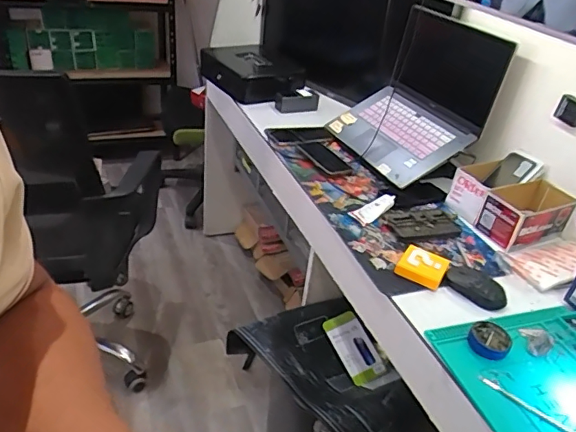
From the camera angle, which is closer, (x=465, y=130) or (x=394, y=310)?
(x=394, y=310)

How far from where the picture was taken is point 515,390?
70.0 cm

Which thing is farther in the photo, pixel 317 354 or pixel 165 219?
pixel 165 219

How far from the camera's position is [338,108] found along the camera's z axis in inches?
55.91

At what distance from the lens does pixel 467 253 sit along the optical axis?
3.148 feet

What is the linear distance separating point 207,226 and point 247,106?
84.3 centimetres

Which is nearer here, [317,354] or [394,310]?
[394,310]

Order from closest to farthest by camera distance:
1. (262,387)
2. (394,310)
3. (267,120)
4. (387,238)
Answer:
1. (394,310)
2. (387,238)
3. (267,120)
4. (262,387)

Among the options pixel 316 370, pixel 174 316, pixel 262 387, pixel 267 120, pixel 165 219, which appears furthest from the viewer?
pixel 165 219

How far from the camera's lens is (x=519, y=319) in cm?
82.0

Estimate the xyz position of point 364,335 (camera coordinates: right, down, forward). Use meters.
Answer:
(0.180, 0.282, 1.167)

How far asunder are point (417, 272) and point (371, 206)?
0.724 ft

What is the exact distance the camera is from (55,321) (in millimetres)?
319

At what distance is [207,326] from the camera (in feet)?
5.632

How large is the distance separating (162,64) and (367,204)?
5.139 feet

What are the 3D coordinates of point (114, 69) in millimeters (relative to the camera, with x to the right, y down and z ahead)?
(-785, -661, 2238)

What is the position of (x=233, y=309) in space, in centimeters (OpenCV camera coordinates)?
(-19.7, 34.0, 180.3)

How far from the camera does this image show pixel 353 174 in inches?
45.75

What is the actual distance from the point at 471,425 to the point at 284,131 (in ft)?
2.629

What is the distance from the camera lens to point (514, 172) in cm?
107.4

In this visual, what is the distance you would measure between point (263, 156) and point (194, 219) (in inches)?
36.54

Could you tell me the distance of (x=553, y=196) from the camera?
1035mm

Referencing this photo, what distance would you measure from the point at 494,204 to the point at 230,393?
1089 millimetres
